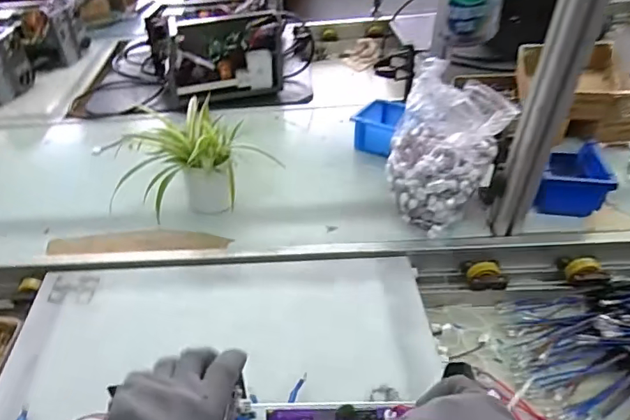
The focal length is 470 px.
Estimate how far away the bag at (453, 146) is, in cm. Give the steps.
Edges: (481, 83), (410, 223)
True span ≈ 25.3 cm
Span in pixels = √((481 − 410)² + (223 − 83)²) = 157 px
Depth = focal length × true span / span in pixels = 470 × 25.3 / 157 = 75.7 cm
